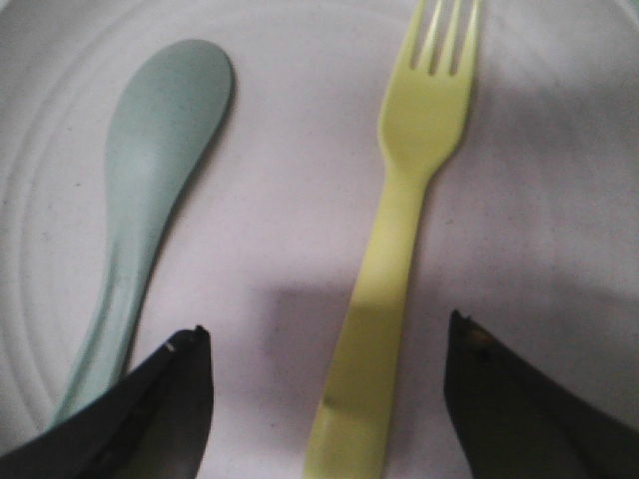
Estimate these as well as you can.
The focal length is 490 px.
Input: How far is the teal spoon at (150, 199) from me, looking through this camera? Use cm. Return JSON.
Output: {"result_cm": 15.1}
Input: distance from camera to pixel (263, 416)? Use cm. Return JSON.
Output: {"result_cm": 15.4}
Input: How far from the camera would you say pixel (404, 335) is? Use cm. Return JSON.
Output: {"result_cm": 15.1}
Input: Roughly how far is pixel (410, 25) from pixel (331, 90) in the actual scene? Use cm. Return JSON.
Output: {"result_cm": 3.1}
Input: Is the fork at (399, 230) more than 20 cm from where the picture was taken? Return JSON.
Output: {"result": false}
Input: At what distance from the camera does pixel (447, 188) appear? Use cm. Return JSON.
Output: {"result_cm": 15.3}
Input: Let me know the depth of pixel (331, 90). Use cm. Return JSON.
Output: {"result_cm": 16.0}
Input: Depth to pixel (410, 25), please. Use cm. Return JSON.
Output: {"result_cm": 15.4}
